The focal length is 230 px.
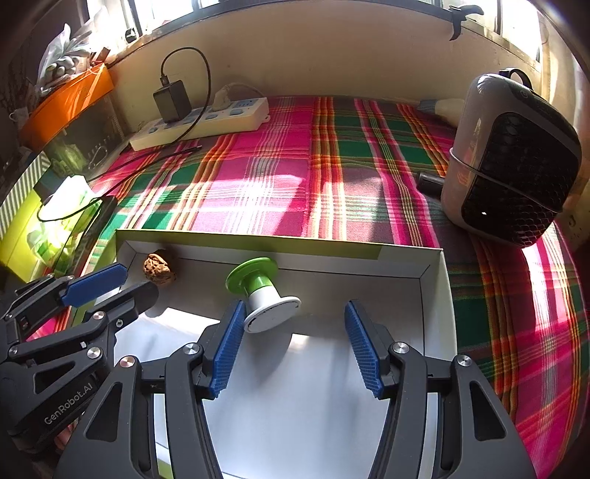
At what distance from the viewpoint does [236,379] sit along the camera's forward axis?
115 mm

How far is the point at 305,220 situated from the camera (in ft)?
0.580

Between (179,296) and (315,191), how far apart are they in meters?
0.141

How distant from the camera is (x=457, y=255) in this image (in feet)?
0.474

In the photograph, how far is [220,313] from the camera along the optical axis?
5.45 inches

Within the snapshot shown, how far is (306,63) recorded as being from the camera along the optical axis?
29.3 cm

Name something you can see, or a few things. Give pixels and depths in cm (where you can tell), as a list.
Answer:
- white power strip (199, 123): 27.6 cm
- brown walnut (159, 272): 13.6 cm
- shallow white box (435, 280): 11.2 cm
- grey heater (513, 158)

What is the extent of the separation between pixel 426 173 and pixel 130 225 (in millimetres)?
309

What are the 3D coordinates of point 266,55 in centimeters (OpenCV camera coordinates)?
(-4.6, -32.9, 28.4)

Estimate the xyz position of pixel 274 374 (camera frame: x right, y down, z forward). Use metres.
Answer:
(-0.011, 0.073, 0.115)

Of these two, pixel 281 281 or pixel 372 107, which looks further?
pixel 372 107

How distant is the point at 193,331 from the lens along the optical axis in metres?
0.133

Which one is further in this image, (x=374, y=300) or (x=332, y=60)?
(x=332, y=60)

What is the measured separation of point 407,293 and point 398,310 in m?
0.014

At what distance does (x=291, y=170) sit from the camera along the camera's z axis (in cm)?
21.4

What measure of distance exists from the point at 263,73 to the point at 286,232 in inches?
13.14

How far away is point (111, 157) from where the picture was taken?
33.8 cm

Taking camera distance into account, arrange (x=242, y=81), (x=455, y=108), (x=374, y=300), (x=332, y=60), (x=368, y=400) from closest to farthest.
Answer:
(x=368, y=400)
(x=374, y=300)
(x=455, y=108)
(x=332, y=60)
(x=242, y=81)
